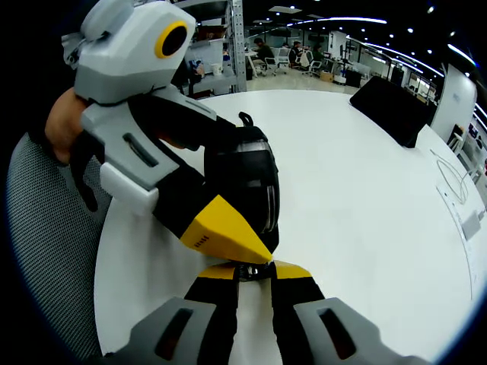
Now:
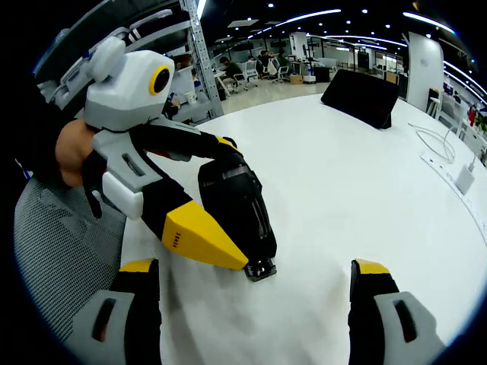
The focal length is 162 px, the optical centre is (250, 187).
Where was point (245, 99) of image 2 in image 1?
[271, 83]
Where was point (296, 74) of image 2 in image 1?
[327, 72]
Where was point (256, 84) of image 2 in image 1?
[285, 72]
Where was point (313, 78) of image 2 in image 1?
[344, 80]
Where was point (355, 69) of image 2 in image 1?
[388, 82]
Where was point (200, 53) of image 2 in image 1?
[235, 27]
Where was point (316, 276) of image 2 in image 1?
hidden
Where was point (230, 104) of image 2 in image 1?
[256, 85]
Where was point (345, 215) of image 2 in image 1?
[353, 226]
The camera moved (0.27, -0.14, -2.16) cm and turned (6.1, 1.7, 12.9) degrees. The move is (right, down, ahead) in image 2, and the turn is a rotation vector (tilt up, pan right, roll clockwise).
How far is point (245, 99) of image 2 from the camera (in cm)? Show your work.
In image 1: (271, 83)
Lens distortion: too large to triangulate
Depth ≈ 316.0 cm
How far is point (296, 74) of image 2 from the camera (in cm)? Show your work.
In image 1: (327, 72)
Lens distortion: too large to triangulate
Depth ≈ 359.1 cm
